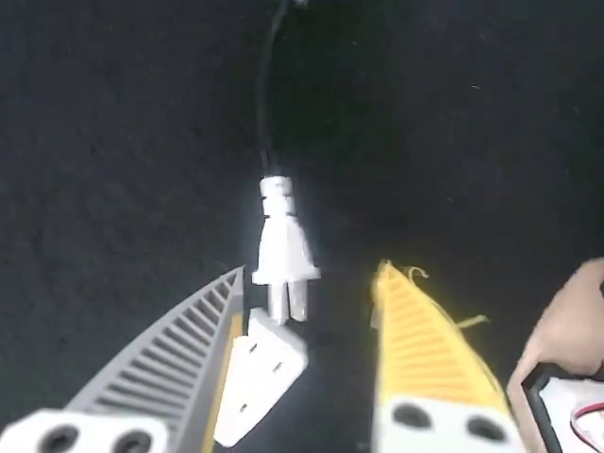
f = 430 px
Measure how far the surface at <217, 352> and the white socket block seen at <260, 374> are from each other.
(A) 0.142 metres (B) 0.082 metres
(B)
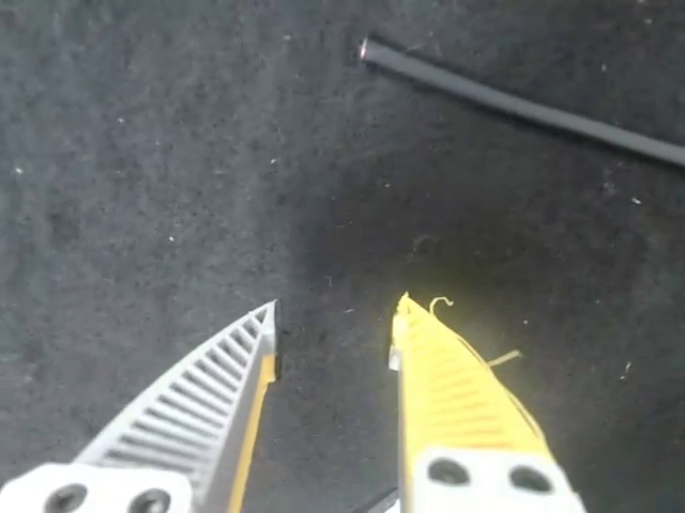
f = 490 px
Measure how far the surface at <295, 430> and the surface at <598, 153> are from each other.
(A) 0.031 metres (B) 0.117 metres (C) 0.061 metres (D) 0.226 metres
(B)
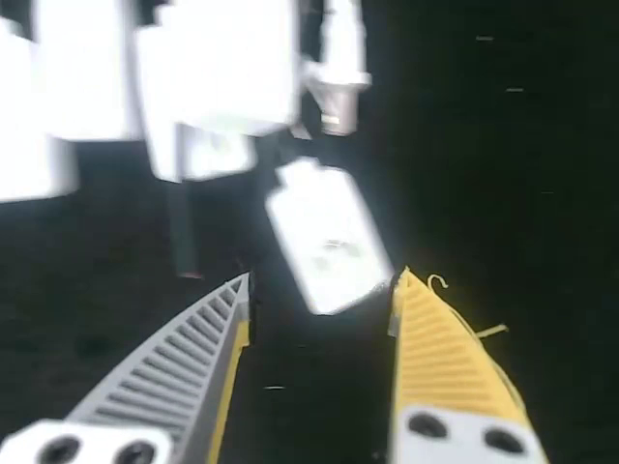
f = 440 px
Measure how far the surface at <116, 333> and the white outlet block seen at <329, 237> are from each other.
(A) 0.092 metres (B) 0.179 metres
(A)
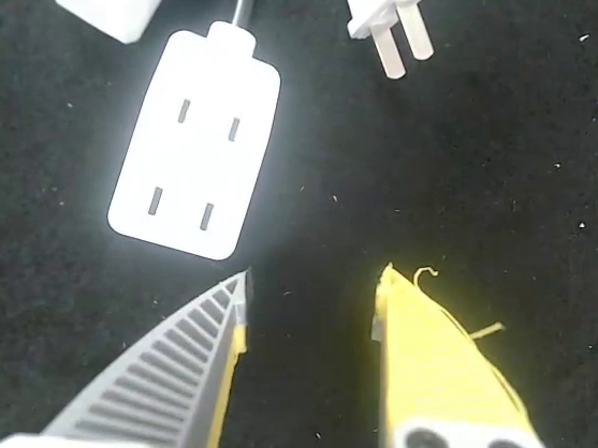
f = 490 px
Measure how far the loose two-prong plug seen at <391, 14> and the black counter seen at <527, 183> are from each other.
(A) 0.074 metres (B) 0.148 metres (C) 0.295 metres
(A)
